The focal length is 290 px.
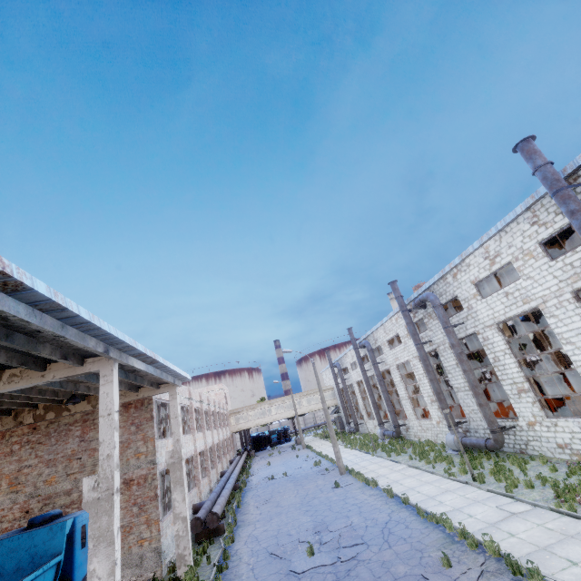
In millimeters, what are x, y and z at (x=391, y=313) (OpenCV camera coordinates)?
(9489, 2170, 27234)

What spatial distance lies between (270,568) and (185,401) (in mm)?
13544

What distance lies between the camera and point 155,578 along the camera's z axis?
478 inches

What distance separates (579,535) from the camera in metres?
8.38

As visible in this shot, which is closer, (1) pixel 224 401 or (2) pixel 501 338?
(2) pixel 501 338

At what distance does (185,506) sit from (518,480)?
14765mm

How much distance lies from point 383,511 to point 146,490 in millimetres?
11195

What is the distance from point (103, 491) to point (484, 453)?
2067cm

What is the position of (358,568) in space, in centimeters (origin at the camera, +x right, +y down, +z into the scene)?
(223, 917, 957)

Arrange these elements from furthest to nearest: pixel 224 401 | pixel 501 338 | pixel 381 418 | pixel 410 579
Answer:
pixel 224 401 > pixel 381 418 > pixel 501 338 > pixel 410 579

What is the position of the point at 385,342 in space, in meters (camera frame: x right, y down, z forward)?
(9.82, 5.40, 30.08)

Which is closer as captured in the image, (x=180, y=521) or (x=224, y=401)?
(x=180, y=521)

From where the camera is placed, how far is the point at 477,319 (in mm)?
17672

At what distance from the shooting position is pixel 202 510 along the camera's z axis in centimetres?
1678

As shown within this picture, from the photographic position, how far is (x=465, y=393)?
19.9m

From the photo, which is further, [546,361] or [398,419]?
[546,361]

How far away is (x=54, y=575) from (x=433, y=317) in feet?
75.1

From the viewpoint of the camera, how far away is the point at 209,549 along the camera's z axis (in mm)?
14430

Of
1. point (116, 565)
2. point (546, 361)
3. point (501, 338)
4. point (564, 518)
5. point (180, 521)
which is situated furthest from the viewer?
point (546, 361)

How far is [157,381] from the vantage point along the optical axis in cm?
1445

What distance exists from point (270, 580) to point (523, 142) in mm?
19465

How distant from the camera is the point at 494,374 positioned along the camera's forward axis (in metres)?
39.3

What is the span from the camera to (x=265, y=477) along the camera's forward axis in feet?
93.5
